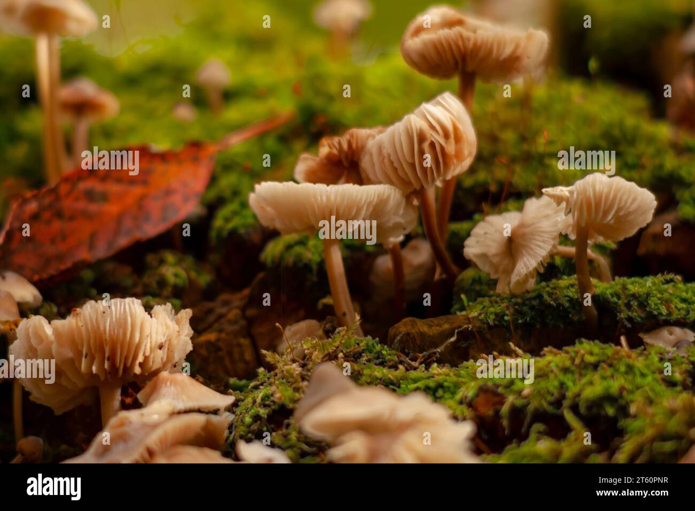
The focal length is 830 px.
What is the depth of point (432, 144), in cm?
13.1
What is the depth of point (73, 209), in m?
0.156
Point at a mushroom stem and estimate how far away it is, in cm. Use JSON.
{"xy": [450, 184], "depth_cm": 15.1}
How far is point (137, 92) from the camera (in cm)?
25.7
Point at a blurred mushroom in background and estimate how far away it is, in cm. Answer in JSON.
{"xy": [85, 110], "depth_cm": 22.8}
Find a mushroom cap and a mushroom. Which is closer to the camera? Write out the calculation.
Mushroom cap: pixel (101, 348), depth ≈ 12.3 cm
Mushroom: pixel (469, 60), depth ≈ 14.7 cm
Depths: 12.3 < 14.7
Closer to the camera: mushroom cap
